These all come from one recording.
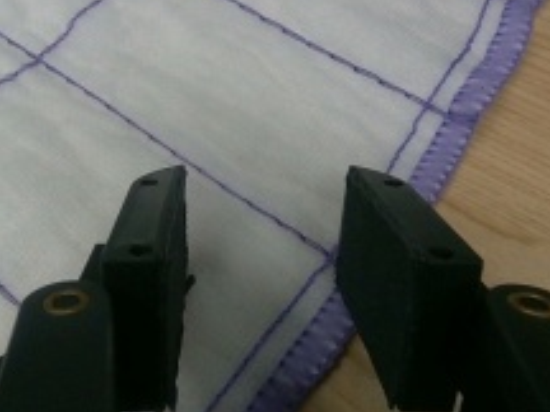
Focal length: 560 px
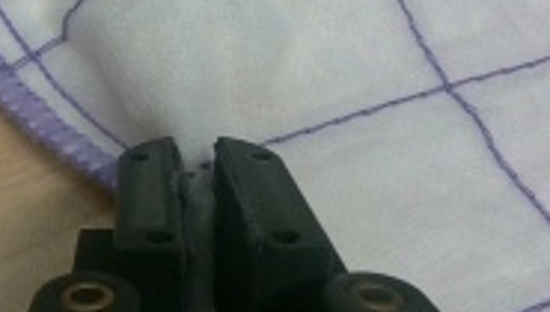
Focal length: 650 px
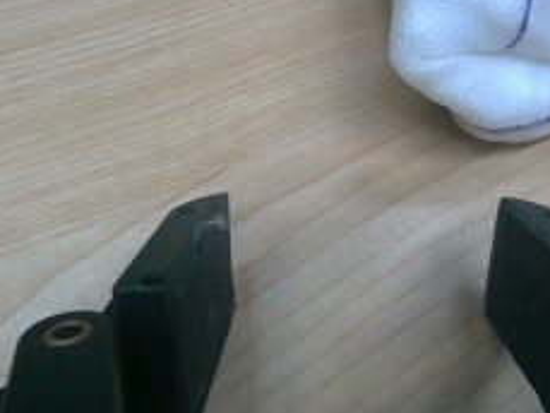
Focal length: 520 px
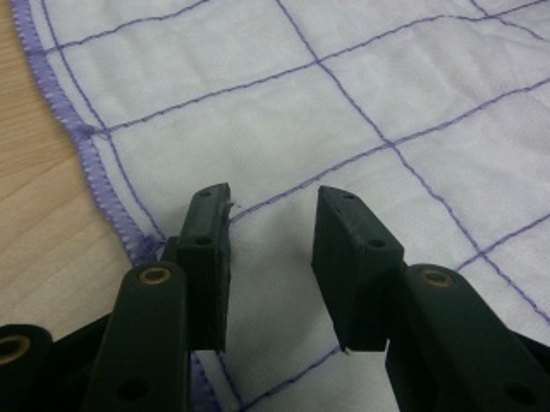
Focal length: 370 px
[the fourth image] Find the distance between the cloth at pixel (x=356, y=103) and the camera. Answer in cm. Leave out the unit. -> 14.7
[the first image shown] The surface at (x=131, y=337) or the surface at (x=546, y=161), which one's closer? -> surface at (x=131, y=337)
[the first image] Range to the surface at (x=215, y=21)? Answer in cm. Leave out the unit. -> 14.4
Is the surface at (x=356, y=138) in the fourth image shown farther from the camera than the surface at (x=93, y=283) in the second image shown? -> Yes
